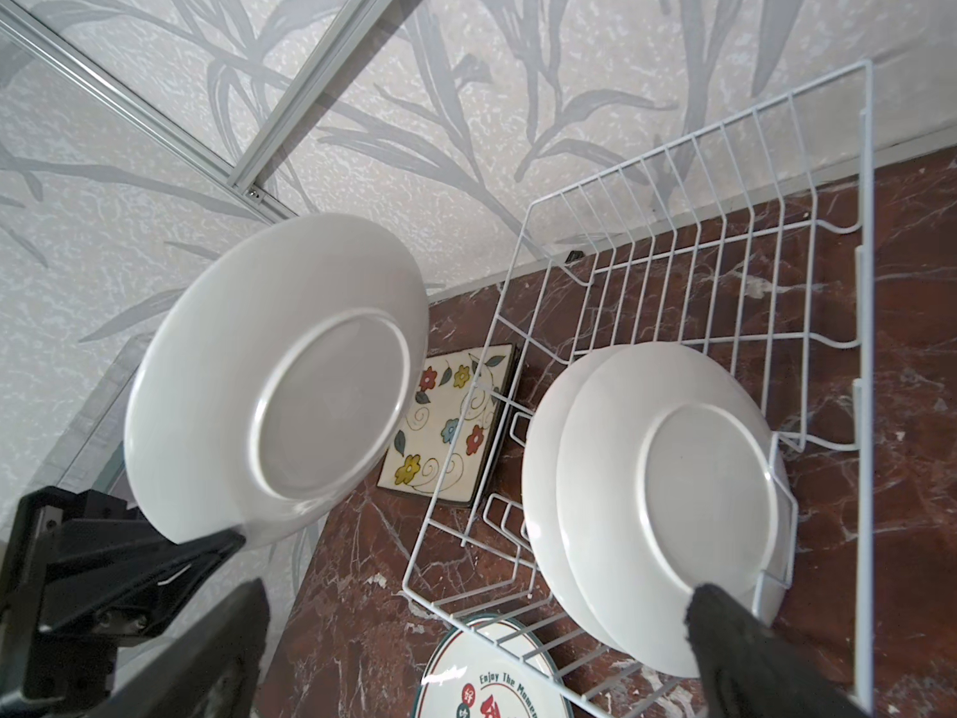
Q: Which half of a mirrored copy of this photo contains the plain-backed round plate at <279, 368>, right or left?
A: right
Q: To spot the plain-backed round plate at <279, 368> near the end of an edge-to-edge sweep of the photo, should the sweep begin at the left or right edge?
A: right
